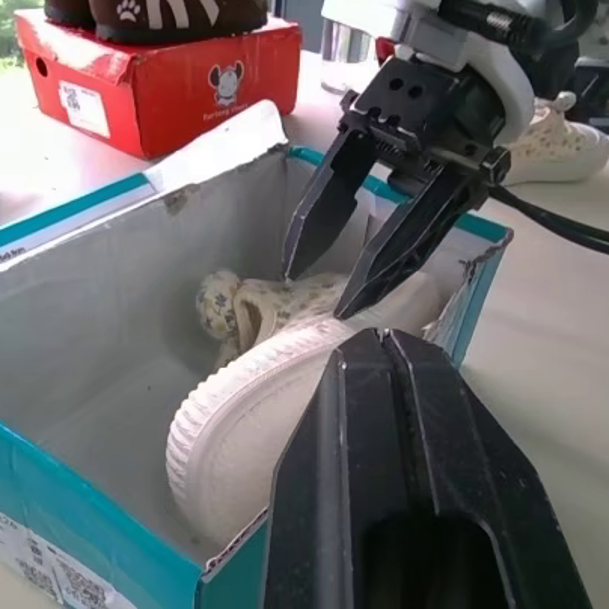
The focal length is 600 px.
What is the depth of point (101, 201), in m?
0.28
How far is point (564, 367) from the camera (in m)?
0.33
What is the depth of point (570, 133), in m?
0.52
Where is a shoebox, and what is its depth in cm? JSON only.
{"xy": [143, 100], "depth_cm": 46.2}
